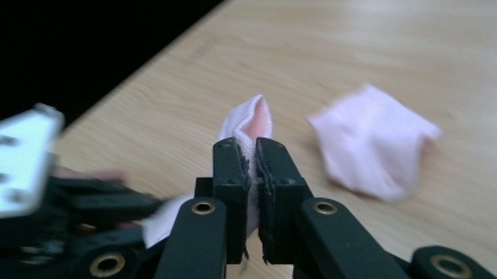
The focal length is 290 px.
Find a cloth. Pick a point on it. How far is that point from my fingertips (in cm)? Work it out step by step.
Where the fingertips would meet: pixel (246, 163), depth ≈ 11.2 cm
Cloth: pixel (376, 135), depth ≈ 24.6 cm
Forward = object depth − fingertip depth = 24.6 − 11.2 = 13.4 cm
Right of the fingertips ≈ 12.1 cm
Down from the fingertips ≈ -1.6 cm
Distance = √(forward² + right² + down²) = √(13.4² + 12.1² + (-1.6)²) = 18.1 cm
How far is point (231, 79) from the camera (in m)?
0.397
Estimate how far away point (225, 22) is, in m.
0.515
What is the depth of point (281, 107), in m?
0.332
